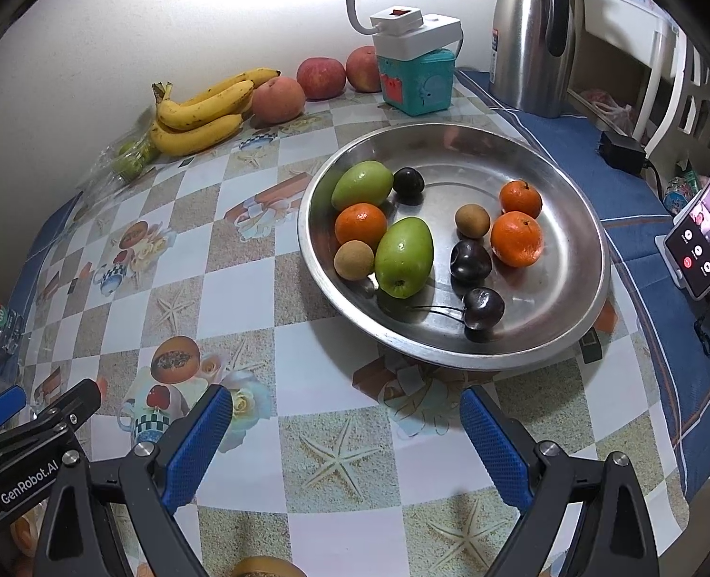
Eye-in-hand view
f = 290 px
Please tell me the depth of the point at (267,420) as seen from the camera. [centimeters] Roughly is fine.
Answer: 16 cm
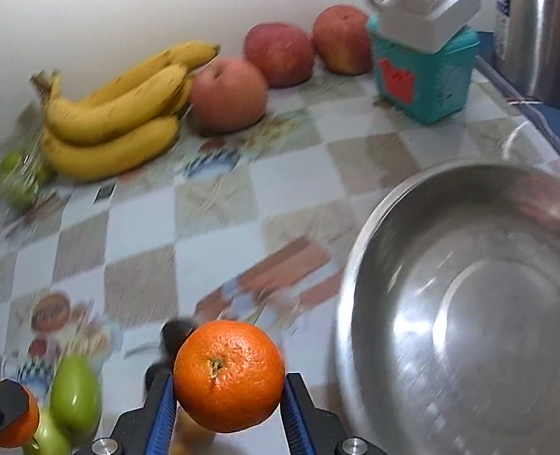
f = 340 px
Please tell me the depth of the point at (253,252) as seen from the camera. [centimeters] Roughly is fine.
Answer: 24 cm
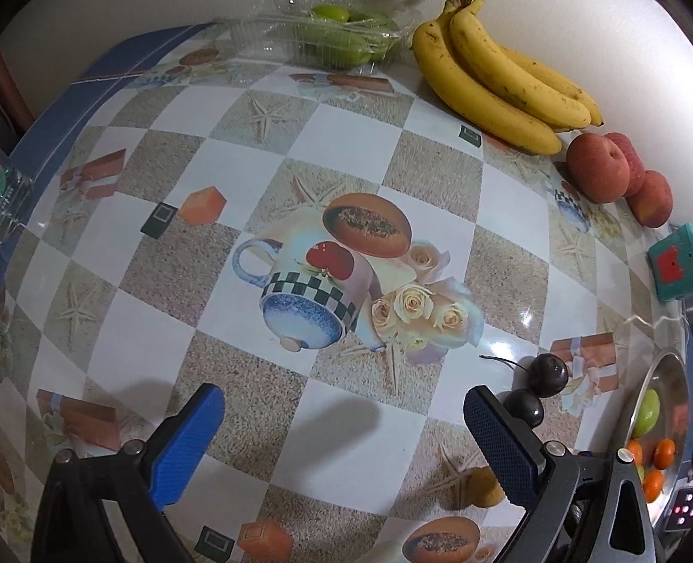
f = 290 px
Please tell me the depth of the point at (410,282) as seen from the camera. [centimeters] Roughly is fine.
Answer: 16 cm
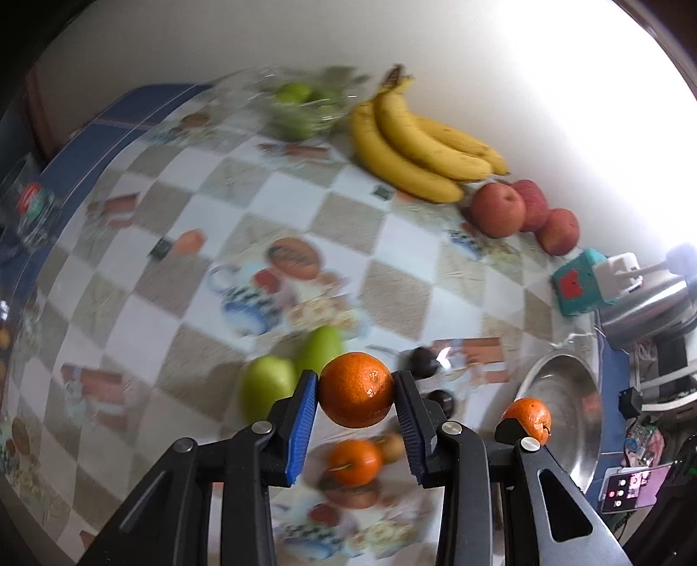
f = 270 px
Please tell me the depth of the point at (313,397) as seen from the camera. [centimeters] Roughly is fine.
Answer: 11 cm
